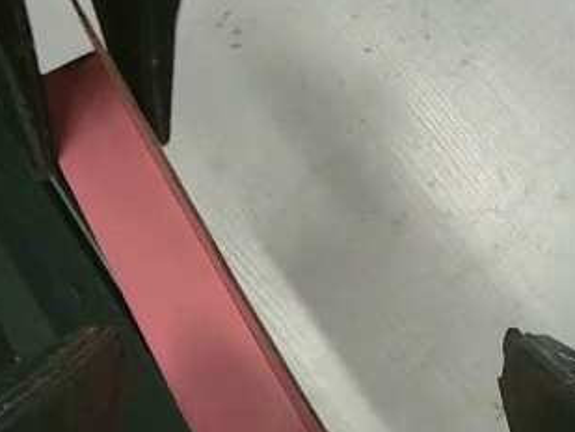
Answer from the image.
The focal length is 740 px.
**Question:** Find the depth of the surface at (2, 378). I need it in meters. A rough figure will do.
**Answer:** It's roughly 0.11 meters from the lens.

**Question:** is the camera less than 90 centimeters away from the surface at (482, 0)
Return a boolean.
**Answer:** True

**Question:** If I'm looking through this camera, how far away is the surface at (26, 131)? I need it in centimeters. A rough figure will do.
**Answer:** It's 19 centimeters away.

